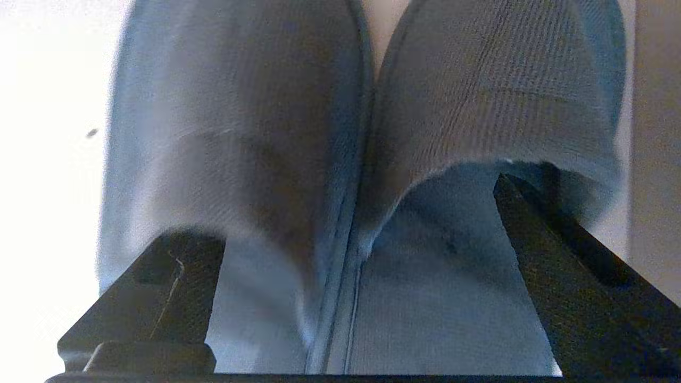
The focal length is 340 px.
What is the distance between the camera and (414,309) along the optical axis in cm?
14.0

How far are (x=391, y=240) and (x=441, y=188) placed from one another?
30mm

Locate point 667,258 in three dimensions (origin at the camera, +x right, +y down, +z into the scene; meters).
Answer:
(0.143, 0.029, 0.147)

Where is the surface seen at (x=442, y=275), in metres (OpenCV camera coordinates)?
(0.042, 0.034, 0.141)

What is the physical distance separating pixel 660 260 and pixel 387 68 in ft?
0.47

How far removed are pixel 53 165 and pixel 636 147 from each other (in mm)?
258

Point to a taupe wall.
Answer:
(657, 133)

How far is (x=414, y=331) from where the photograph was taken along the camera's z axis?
0.14m

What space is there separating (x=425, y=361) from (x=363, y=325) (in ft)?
0.09

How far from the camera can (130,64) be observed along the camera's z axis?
146 mm

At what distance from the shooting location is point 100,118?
0.15 meters

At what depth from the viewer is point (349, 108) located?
138mm

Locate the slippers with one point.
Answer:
(256, 133)

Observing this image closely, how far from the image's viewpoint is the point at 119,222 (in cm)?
14.6

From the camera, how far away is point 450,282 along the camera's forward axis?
14.0cm

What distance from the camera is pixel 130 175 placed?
142 millimetres
